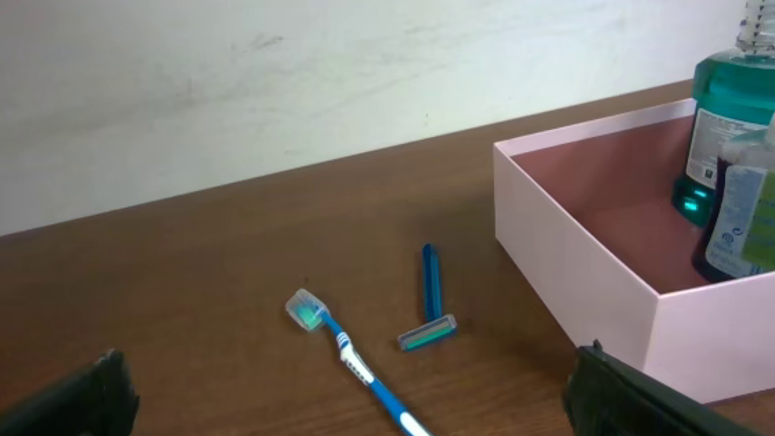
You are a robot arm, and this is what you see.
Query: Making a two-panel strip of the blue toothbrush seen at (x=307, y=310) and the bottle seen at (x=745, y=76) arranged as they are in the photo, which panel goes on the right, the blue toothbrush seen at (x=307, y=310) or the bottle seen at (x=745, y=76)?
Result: The bottle.
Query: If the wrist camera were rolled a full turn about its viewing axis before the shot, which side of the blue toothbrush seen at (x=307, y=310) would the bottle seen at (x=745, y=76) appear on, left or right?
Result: Right.
